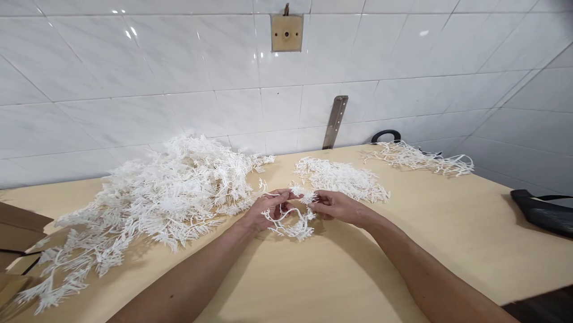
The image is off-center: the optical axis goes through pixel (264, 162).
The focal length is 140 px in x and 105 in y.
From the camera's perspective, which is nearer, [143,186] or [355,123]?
[143,186]

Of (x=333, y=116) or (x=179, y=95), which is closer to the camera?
(x=179, y=95)

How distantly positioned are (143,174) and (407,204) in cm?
76.1

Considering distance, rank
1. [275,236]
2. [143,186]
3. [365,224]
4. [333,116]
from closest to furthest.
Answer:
[365,224], [275,236], [143,186], [333,116]

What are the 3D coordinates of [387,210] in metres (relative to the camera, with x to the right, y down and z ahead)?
(0.326, 0.169, 0.375)

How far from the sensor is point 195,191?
0.348 metres

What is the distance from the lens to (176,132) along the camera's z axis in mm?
523

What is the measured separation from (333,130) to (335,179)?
1.052ft

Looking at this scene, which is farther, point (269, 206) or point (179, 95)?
point (179, 95)

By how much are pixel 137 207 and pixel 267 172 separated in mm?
399

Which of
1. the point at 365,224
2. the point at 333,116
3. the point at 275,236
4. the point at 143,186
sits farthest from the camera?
the point at 333,116

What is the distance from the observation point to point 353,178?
45.9 cm

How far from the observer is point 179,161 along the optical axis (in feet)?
1.463

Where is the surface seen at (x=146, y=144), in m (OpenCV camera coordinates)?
(-0.450, -0.090, 0.541)

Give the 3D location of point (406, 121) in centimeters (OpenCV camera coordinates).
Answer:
(68.5, -26.2, 68.2)

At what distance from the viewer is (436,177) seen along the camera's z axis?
48.5 cm

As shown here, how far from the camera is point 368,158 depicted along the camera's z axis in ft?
1.935

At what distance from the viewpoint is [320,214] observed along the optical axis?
0.354 m

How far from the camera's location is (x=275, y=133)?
605 millimetres

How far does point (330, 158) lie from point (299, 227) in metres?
0.435

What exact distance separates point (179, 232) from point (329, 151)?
67.8 cm

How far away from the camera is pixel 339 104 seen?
1.794 ft

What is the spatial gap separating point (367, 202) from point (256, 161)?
40.7cm
